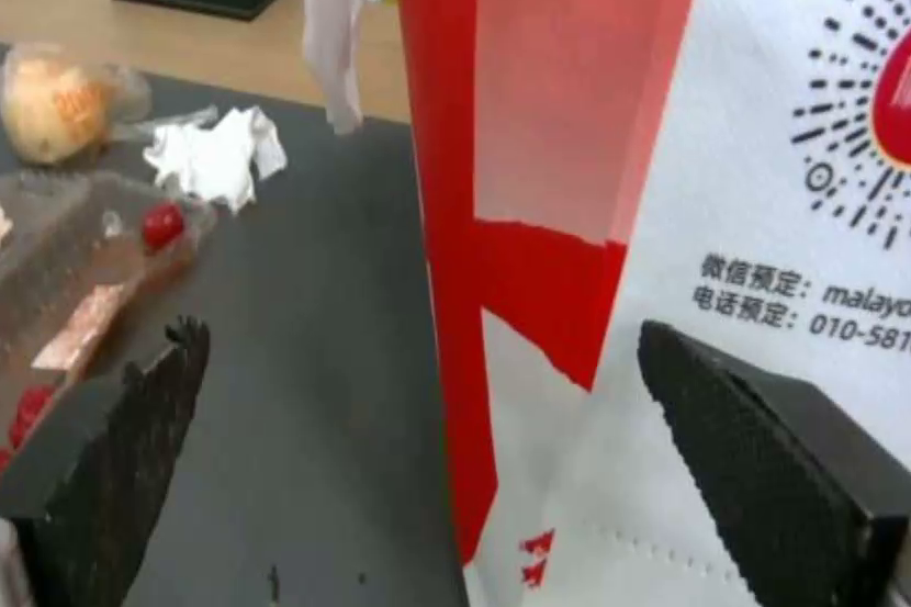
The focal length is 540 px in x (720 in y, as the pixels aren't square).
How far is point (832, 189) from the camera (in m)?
0.107
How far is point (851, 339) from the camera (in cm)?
11.8
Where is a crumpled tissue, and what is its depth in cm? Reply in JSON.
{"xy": [214, 154], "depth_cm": 42.3}
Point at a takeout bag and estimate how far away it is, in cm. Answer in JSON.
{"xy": [695, 276], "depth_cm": 12.1}
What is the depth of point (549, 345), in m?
0.147
